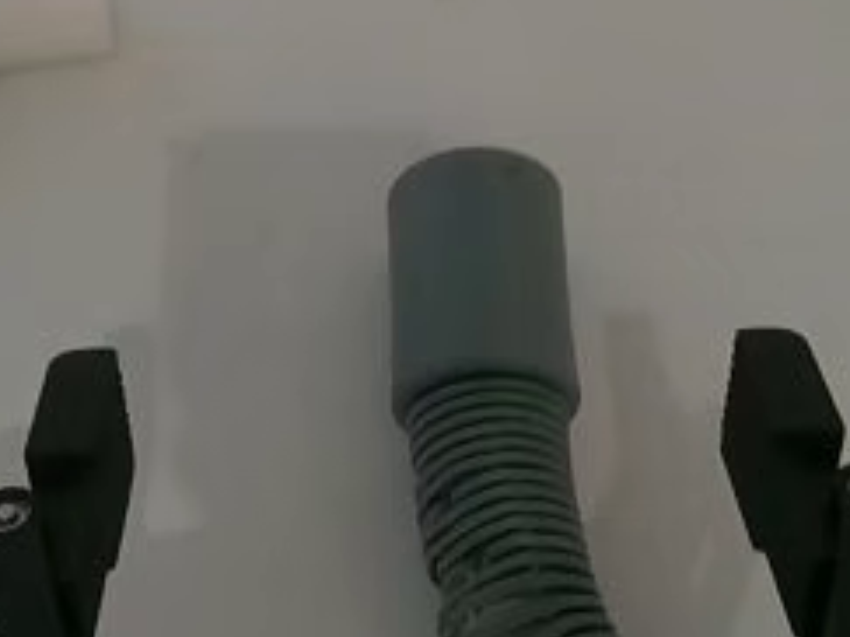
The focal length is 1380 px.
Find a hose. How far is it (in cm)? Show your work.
Position in the image: (505, 547)
Opposite edges: (404, 434), (577, 408)
Size in the image = √((577 - 404)² + (434 - 408)²) = 175 px
Actual size ≈ 2.3 cm
Distance = focal length × actual size / size in the image = 1380 × 2.3 / 175 = 18.1 cm
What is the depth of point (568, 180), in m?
0.24
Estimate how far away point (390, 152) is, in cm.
23.9
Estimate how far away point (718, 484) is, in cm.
21.0
